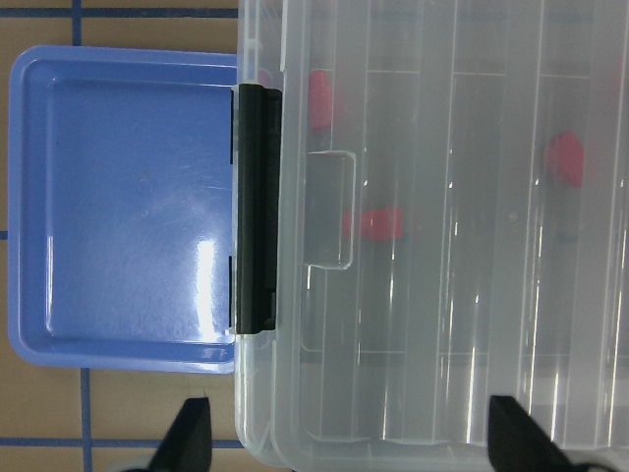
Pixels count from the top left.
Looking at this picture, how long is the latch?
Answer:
about 17.5cm
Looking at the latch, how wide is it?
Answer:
about 3.1cm
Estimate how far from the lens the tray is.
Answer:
about 49.2cm
